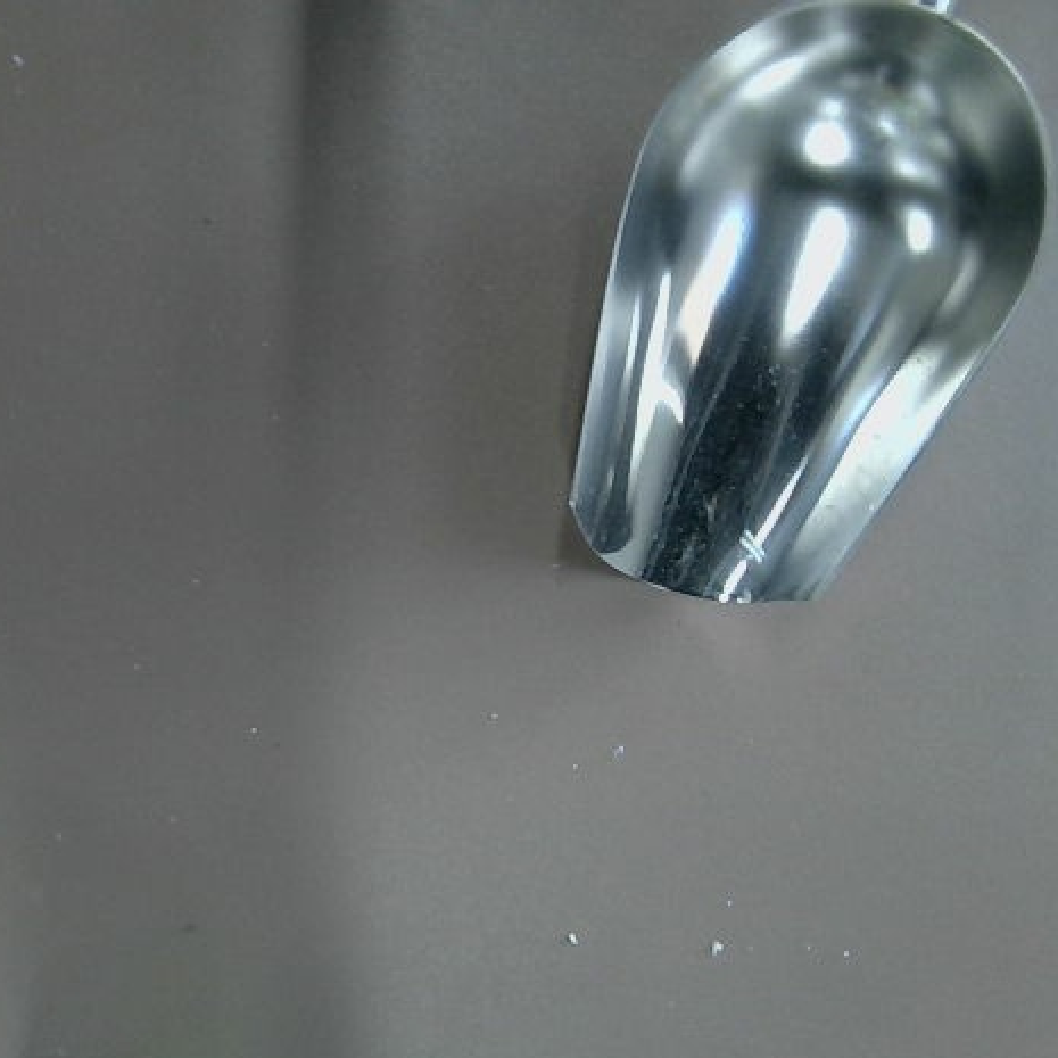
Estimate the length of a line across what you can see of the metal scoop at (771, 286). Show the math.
Physical size ≈ 9.4 cm
Edges: (614, 247), (989, 341)
Size in the image = √((989 − 614)² + (341 − 247)²) = 387 px
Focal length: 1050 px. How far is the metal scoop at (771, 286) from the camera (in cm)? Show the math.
Depth = focal length × physical size / size in the image = 1050 × 9.4 / 387 = 25.5 cm
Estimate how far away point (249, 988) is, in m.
0.295
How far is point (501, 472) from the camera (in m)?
0.288
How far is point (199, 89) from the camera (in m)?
0.280
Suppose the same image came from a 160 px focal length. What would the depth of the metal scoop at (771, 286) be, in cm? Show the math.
Depth = focal length × physical size / size in the image = 160 × 9.4 / 387 = 3.9 cm
